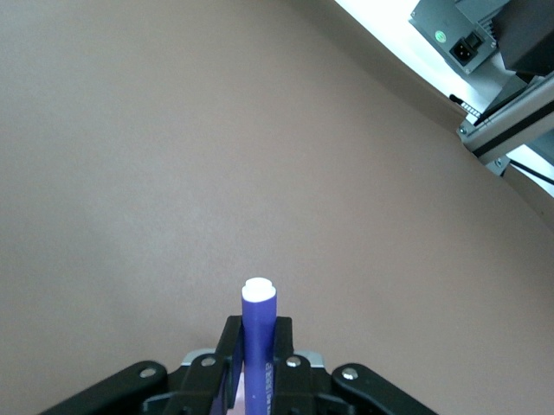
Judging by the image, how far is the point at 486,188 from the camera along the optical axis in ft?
1.289

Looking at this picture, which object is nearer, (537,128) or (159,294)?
(159,294)

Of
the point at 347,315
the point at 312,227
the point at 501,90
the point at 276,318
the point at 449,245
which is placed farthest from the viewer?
the point at 501,90

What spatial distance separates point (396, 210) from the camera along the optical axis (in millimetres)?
357

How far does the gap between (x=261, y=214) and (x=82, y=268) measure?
15.9cm

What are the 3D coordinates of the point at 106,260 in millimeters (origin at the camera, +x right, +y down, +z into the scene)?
(-146, 42, 280)

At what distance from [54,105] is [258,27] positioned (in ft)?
0.780

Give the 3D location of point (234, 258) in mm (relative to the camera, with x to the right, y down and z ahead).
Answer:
(-41, 42, 304)

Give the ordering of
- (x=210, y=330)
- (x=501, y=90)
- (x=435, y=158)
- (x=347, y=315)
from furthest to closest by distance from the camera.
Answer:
(x=501, y=90) → (x=435, y=158) → (x=347, y=315) → (x=210, y=330)

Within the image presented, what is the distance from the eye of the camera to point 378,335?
30.9 centimetres

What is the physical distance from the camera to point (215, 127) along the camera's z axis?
34.2 centimetres

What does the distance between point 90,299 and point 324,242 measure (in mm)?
209

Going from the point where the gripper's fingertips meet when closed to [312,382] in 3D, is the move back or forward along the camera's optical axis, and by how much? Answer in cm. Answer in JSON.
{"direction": "back", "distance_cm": 5.6}

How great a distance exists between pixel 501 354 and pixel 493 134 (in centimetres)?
23.1

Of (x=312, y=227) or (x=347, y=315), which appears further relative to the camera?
(x=312, y=227)

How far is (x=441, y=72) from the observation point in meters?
0.457

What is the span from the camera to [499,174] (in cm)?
40.2

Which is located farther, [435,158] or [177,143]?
[435,158]

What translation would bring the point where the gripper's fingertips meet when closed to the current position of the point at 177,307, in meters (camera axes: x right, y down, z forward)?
(-0.076, 0.018, 0.116)

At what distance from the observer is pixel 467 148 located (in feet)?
1.326

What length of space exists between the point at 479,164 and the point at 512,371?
227 mm

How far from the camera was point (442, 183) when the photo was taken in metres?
0.382

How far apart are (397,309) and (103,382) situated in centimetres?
27.8

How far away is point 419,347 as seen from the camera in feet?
1.031

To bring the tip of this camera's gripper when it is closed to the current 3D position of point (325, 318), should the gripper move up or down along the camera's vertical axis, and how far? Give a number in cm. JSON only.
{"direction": "down", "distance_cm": 3.5}

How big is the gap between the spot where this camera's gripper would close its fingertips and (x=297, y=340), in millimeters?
140

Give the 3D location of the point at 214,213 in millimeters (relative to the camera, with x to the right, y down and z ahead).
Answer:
(-61, 3, 313)
